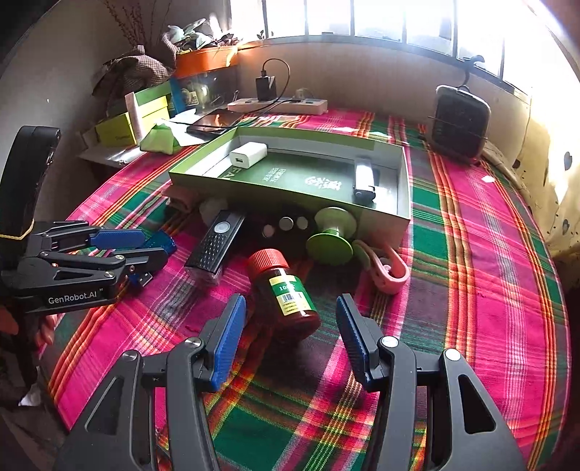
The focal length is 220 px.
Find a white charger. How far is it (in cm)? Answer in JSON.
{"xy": [250, 153], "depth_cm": 26.1}
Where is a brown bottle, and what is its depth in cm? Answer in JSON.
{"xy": [285, 304], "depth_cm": 11.2}
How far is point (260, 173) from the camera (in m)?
0.259
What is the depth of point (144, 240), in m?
0.192
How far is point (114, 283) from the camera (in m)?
0.099
